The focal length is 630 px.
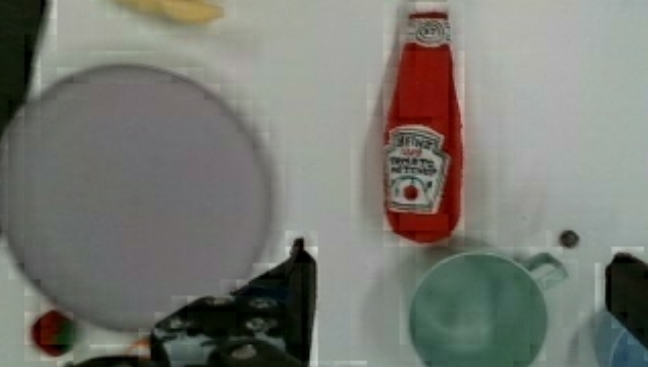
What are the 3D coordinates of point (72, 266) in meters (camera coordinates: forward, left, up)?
(0.520, 0.204, -0.067)

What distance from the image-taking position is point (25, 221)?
1.702 ft

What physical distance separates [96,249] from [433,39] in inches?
12.56

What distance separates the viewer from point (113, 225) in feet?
1.713

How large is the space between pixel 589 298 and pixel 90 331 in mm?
408

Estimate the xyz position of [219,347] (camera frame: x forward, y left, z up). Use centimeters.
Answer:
(10.7, 1.7, -2.7)

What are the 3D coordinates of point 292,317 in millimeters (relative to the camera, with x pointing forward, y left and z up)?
(119, 6, -25)

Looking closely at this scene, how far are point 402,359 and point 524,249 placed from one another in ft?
0.440

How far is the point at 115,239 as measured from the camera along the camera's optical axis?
0.522 m

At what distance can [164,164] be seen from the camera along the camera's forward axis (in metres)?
0.523

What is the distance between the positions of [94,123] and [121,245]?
4.02 inches

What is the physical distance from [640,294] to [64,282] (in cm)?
47.0

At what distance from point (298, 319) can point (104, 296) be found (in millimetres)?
441

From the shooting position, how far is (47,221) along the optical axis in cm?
51.9

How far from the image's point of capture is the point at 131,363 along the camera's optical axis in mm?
98

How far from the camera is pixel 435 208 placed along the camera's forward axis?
47.5 cm

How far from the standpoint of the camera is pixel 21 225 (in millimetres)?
519

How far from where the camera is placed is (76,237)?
52.0cm
